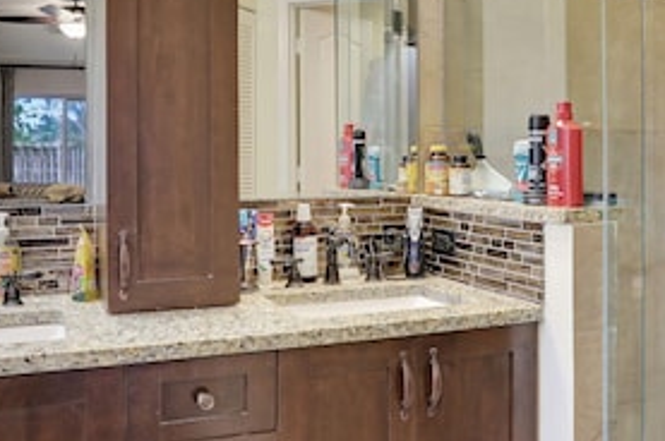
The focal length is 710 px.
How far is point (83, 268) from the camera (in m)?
1.810
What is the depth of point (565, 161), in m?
1.734
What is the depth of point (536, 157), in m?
1.823
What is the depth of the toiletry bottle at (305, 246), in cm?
205.1
